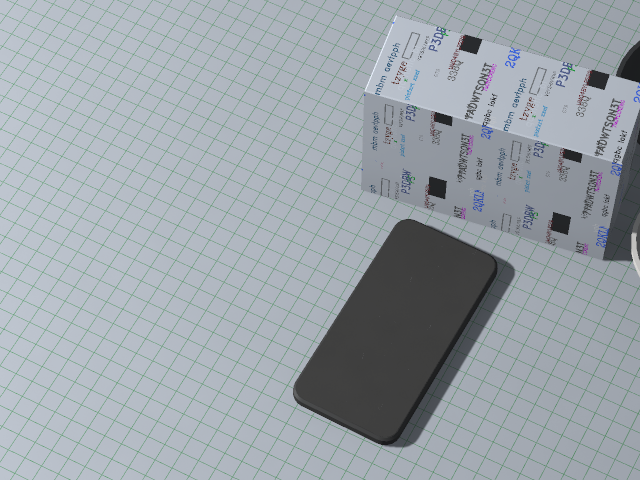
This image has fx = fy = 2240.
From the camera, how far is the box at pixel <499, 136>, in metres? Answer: about 1.33 m
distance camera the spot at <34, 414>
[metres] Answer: about 1.34 m
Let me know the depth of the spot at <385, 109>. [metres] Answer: about 1.35 m
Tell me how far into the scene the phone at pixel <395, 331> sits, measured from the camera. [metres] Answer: about 1.36 m
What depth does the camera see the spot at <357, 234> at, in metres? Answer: about 1.41 m
